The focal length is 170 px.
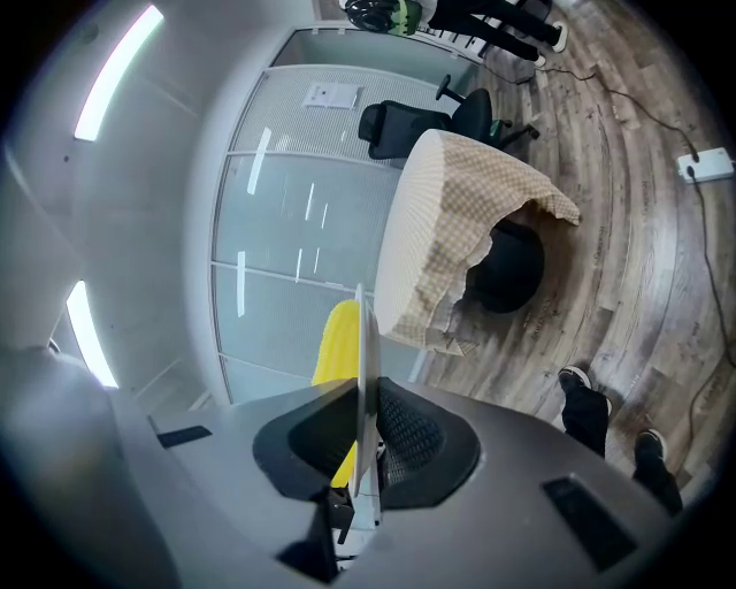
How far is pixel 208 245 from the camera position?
1.31 meters

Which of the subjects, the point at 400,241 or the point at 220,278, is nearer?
the point at 400,241

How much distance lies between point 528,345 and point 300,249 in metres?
1.68

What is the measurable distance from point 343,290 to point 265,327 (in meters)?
0.89

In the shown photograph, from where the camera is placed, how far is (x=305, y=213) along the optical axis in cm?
131.9

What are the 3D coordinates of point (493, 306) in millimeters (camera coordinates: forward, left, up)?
(936, -769, -74)

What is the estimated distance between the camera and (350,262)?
1446mm

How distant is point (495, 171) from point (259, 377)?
2.52 metres

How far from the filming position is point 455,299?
0.44m

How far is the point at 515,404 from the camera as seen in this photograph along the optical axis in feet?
2.05

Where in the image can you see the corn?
[336,346]

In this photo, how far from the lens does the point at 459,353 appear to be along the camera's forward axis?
78.6cm

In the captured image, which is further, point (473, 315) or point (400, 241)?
point (473, 315)

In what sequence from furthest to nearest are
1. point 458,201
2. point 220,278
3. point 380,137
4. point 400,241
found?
point 220,278 > point 380,137 > point 400,241 > point 458,201

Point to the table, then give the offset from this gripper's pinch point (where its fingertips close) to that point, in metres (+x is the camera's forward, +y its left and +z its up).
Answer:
[443, 247], offset (0.285, -0.186, 0.165)

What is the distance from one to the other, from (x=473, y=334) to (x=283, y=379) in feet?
6.37

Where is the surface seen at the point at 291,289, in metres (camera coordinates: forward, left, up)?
(1.480, 0.689, 0.046)

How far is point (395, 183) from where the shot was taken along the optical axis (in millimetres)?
1281

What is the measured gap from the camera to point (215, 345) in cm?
160.0
